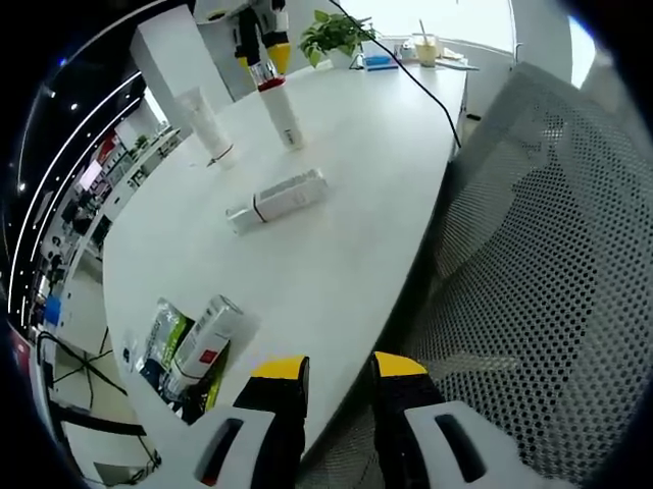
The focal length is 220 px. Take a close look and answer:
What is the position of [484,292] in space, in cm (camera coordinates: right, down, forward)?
(9.8, 2.3, 11.7)

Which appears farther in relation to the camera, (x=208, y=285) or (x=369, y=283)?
(x=208, y=285)

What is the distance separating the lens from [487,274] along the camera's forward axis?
0.397 feet

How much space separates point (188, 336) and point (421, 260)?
224mm

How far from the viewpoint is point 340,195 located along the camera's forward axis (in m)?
0.236

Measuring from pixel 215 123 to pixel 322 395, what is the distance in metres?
0.431

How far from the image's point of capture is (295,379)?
84 mm

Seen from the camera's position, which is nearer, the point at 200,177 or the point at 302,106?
the point at 200,177

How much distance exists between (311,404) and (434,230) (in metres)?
0.191

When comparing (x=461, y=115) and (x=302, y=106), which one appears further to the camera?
(x=302, y=106)

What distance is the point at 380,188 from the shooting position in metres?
0.227

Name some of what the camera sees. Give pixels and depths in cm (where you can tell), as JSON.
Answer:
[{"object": "white table", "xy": [357, 245], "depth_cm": 19.5}, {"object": "green sachet", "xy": [165, 336], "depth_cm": 18.7}, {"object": "black cable", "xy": [428, 92]}, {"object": "mesh office chair", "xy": [551, 285]}, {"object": "red collar", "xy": [271, 85], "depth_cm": 22.2}, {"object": "potted plant", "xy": [337, 36]}]

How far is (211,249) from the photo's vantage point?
0.245 m

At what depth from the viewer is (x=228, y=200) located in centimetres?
29.4

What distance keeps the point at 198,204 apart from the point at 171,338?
241 mm

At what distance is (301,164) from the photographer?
0.291 m

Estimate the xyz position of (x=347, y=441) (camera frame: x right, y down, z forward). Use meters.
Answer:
(0.008, 0.135, 0.115)

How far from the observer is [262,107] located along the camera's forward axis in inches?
23.13
